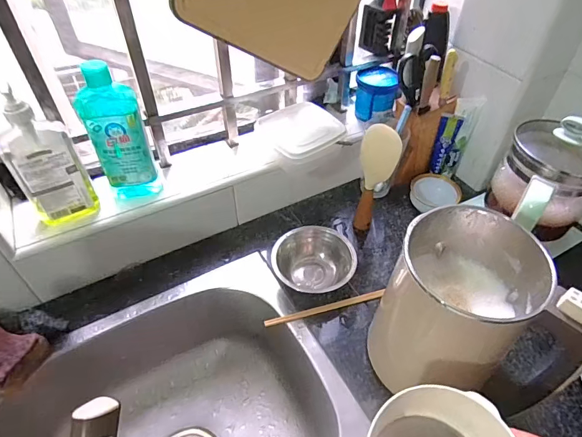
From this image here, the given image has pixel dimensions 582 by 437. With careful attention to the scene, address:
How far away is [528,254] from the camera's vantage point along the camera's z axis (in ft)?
1.420

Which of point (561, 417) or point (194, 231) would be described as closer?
point (561, 417)

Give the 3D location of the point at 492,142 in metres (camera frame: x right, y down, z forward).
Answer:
(0.403, -0.152, 0.758)

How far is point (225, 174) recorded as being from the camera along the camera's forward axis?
71.4cm

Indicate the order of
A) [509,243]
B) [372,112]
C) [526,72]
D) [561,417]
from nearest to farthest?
1. [509,243]
2. [561,417]
3. [526,72]
4. [372,112]

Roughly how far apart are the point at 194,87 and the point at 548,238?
0.742m

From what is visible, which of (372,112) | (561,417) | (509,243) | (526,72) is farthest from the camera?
(372,112)

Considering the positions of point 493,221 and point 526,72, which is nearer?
point 493,221

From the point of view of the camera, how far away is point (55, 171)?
1.828 ft

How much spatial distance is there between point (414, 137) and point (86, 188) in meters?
0.577

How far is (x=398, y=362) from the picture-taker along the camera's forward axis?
0.502 metres

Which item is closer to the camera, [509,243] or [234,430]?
[509,243]

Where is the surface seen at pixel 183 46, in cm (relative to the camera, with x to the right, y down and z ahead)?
(-25.0, -40.1, 93.5)

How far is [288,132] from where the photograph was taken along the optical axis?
2.351ft

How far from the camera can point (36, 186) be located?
0.555 metres

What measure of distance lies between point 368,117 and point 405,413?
58.4cm

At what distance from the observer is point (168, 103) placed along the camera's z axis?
2.143ft

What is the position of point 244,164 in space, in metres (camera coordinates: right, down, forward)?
(-0.084, -0.098, 0.725)

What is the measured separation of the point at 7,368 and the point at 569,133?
0.854 metres

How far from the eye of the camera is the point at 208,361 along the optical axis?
2.407 ft

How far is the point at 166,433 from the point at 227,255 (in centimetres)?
30.9

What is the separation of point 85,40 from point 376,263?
0.950 metres

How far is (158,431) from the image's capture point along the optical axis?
26.29 inches
